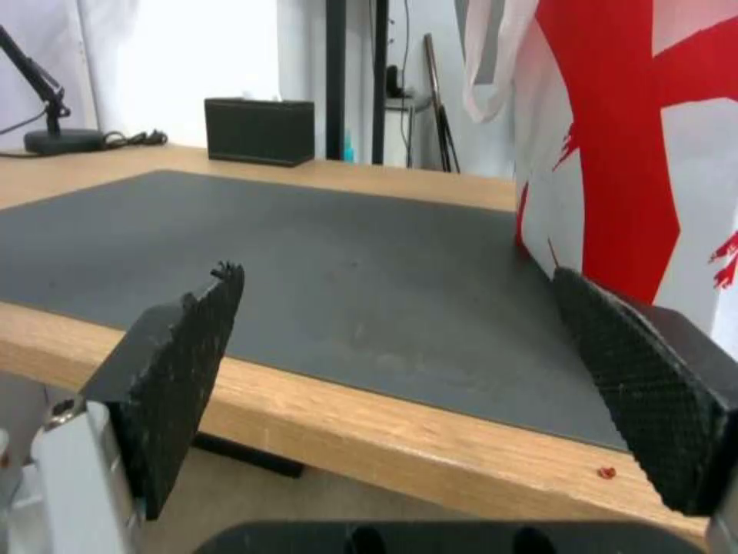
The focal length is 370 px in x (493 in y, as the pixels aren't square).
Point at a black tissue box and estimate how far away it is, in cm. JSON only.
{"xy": [252, 131], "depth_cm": 77.9}
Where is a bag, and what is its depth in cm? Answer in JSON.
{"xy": [626, 93], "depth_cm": 20.8}
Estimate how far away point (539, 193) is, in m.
0.30
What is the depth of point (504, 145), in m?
2.82
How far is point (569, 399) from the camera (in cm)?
25.0
